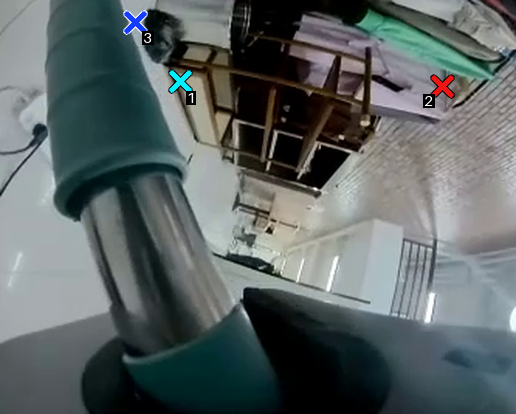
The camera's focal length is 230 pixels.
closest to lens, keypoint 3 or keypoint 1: keypoint 3
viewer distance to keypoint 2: 89 centimetres
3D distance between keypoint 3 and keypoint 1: 32 centimetres
